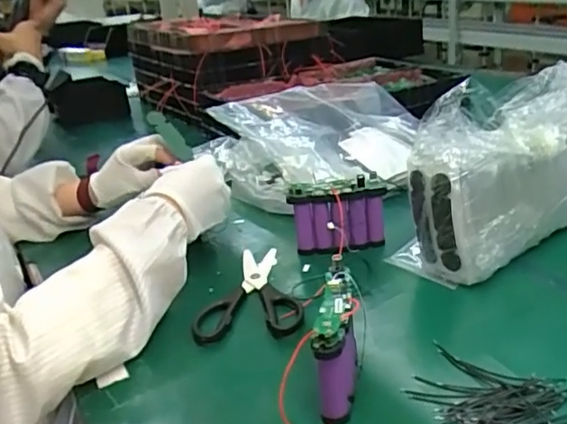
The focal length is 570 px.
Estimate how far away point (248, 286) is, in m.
0.636
